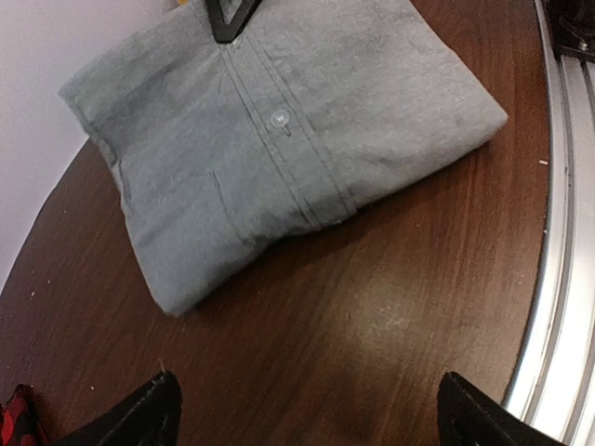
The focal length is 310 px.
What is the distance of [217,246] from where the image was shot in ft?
0.61

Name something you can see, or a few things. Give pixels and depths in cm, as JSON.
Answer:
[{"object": "metal rail", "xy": [567, 231], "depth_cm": 15.4}]

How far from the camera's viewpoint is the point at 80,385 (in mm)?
229

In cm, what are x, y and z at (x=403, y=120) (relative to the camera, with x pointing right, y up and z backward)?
(6.2, 7.0, -18.1)

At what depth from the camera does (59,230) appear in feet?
1.23

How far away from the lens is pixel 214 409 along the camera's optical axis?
182 millimetres

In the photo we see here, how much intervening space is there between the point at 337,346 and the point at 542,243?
0.14 meters

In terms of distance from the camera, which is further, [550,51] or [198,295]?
[550,51]

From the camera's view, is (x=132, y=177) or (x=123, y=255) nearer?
(x=132, y=177)

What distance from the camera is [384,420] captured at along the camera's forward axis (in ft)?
0.48

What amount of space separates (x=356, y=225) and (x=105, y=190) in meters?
0.34

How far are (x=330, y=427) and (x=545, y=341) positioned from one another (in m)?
0.13

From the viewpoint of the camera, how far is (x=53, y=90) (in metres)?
0.43

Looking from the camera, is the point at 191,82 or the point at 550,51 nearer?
the point at 191,82

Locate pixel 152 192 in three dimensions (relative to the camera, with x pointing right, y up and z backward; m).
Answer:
(-0.103, 0.027, -0.192)

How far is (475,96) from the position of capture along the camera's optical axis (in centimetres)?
17.8

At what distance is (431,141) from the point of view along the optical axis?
0.582 feet

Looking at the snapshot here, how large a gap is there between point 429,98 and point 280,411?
0.22m
